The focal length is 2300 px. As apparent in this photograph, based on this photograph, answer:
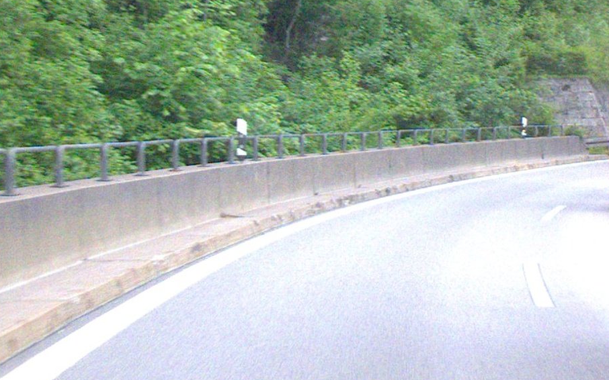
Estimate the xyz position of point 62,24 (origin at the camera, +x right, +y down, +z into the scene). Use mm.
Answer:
(-6005, -4072, 56926)

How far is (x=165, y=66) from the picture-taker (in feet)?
190

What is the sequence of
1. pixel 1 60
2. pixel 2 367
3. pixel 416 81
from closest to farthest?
1. pixel 2 367
2. pixel 1 60
3. pixel 416 81

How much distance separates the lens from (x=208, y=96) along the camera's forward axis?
58.6 meters

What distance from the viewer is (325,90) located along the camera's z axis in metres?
71.2

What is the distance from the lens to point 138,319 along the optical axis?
57.7ft

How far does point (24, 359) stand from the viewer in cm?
1440

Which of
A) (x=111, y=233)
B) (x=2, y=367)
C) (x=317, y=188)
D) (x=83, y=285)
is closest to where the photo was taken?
(x=2, y=367)

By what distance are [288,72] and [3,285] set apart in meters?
52.0

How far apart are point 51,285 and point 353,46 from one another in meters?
61.1

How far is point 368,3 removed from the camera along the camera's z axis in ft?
259

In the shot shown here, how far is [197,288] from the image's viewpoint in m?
20.8

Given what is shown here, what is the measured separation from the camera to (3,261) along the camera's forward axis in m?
17.5

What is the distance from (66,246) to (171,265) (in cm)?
190

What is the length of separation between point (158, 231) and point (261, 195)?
8553mm

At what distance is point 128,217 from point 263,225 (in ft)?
19.0

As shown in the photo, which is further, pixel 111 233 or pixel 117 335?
pixel 111 233

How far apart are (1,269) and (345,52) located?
205ft

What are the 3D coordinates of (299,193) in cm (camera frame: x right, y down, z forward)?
(-8, 6, 3817)

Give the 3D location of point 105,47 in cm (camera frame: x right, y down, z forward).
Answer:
(-498, -356, 5759)

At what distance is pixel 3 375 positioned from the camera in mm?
13542

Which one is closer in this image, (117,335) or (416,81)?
(117,335)

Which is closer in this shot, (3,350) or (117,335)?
(3,350)
